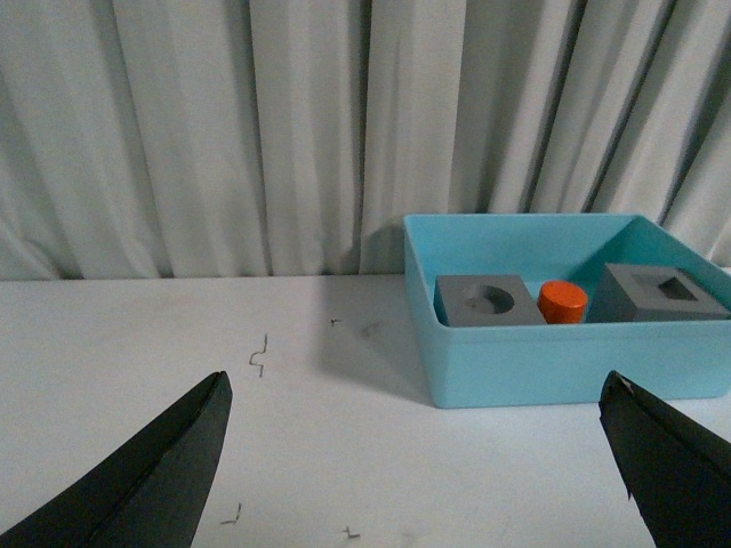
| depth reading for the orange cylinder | 46 centimeters. |
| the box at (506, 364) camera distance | 40 centimeters. |
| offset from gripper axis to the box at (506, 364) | 11 centimeters right and 19 centimeters down. |
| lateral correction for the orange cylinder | Right. |
